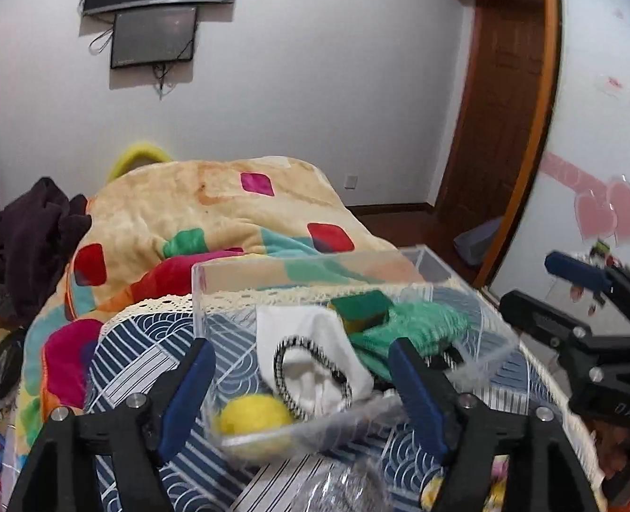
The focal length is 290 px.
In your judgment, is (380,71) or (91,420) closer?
(91,420)

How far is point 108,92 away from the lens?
92.7 centimetres

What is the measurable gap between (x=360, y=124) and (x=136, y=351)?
178.7cm

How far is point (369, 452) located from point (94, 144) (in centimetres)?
154.8

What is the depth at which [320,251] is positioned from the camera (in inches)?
23.24

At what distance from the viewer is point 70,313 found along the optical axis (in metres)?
0.38

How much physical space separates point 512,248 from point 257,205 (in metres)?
1.21

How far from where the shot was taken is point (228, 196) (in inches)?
25.34

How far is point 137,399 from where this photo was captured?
0.216ft

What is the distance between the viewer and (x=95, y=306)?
42.4cm

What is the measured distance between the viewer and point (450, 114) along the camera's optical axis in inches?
76.45

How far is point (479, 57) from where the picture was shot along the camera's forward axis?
1539 mm

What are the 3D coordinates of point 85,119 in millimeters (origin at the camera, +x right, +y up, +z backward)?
(-1064, 663, -927)

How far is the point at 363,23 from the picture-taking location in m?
1.28

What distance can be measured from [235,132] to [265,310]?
1.39 metres

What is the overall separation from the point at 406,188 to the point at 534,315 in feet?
7.37

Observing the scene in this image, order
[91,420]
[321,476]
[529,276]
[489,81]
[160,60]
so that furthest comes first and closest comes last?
[489,81] > [529,276] > [160,60] > [321,476] > [91,420]

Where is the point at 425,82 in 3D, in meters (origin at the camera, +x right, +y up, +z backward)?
(0.803, 1.248, -1.708)

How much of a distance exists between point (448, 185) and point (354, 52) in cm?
128.8

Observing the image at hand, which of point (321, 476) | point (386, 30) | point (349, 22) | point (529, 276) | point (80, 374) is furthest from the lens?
point (386, 30)

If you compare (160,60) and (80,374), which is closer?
(80,374)

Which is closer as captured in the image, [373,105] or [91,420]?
[91,420]

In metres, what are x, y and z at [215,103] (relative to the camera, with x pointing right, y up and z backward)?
(-0.481, 0.759, -1.232)
